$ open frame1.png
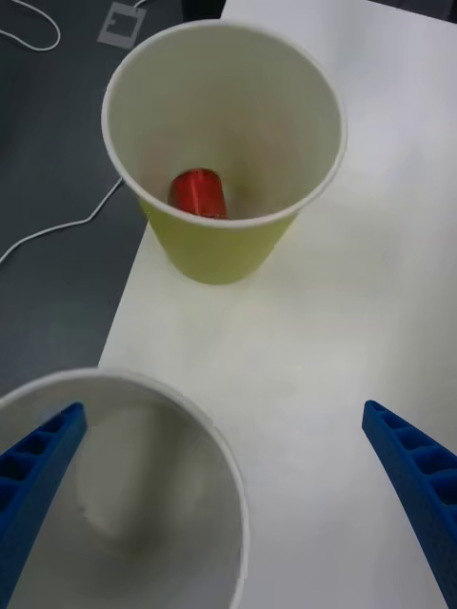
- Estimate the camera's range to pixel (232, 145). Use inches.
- about 17.9 in
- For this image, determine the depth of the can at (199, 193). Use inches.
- about 18.2 in
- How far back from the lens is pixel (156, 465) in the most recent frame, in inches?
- about 18.1 in
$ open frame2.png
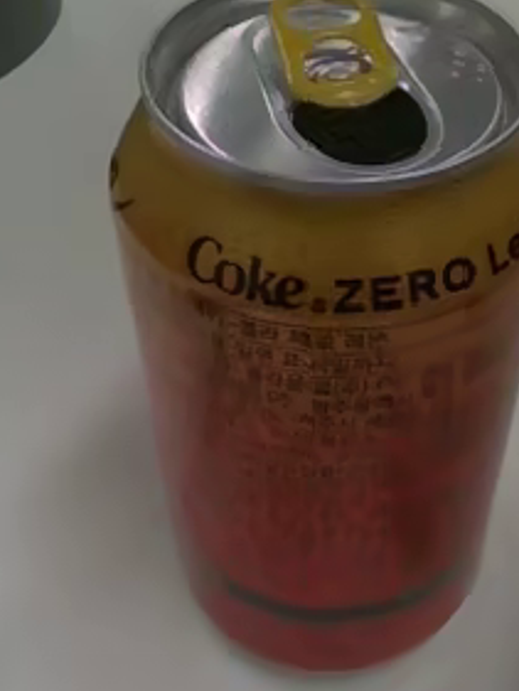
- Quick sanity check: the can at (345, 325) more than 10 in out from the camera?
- no
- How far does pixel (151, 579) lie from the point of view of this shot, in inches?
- about 8.7 in
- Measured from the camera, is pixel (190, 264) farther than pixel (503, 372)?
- no
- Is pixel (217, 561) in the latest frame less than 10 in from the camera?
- yes
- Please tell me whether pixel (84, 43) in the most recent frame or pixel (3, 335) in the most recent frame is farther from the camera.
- pixel (84, 43) in the most recent frame
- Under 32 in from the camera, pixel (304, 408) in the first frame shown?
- yes
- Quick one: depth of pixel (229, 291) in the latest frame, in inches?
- about 5.0 in
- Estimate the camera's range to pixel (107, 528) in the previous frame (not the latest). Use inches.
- about 17.2 in
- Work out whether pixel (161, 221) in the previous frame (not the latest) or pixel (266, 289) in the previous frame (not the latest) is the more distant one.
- pixel (266, 289) in the previous frame (not the latest)
